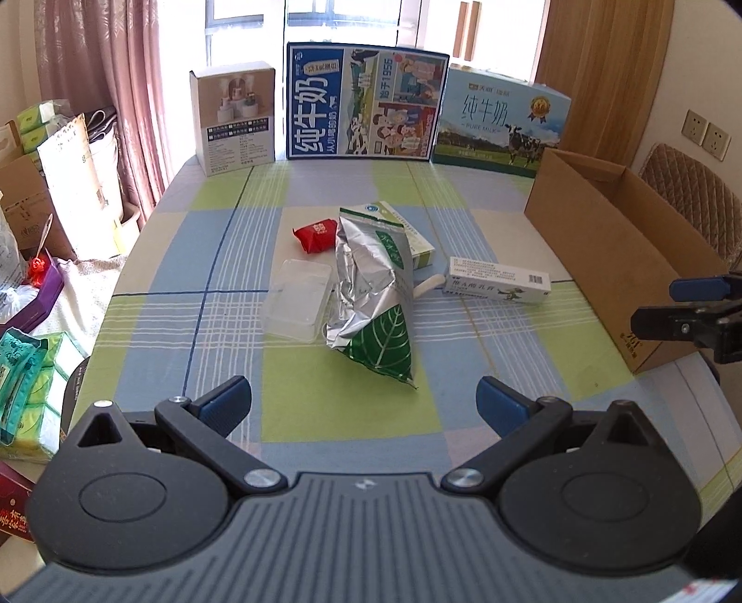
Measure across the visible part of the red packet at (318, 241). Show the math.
True size ≈ 3.8 cm
Endpoints: (313, 223), (322, 252)
Size in the image = √((322 - 313)² + (252 - 223)²) = 30 px
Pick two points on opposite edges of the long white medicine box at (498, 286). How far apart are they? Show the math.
True size ≈ 4.1 cm
Endpoints: (496, 300), (502, 264)
Size in the image = √((502 - 496)² + (300 - 264)²) = 36 px
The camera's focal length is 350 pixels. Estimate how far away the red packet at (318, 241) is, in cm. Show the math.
Distance = focal length × true size / size in the image = 350 × 3.8 / 30 = 44.3 cm
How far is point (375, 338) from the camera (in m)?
0.287
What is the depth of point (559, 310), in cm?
38.5
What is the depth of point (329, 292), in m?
0.372
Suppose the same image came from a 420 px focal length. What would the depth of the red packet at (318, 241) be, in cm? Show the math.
Distance = focal length × true size / size in the image = 420 × 3.8 / 30 = 53.2 cm
